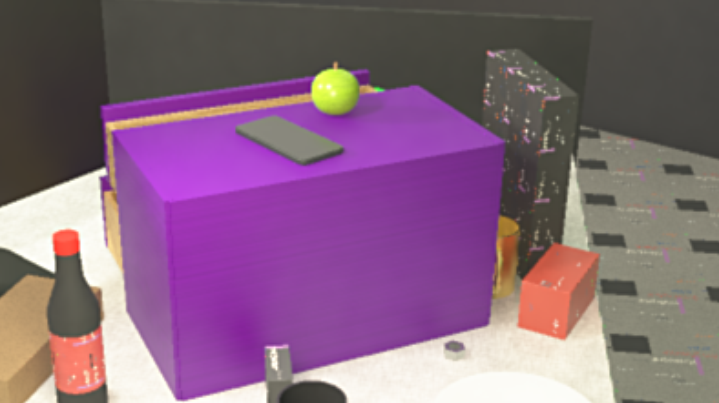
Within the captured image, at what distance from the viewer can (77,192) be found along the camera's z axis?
1.866m

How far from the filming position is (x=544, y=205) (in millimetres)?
1560

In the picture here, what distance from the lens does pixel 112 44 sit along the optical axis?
2.090 m

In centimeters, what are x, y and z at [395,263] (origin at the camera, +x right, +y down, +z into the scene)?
(4.4, 7.8, 139.3)

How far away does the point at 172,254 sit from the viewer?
4.099 feet

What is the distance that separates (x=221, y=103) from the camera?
5.216 ft

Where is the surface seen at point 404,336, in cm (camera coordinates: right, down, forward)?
(5.8, 17.7, 144.8)

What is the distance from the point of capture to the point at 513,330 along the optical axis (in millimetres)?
1498

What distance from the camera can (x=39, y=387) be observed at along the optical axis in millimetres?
1351

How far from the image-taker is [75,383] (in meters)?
1.271

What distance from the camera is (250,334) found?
4.391 feet
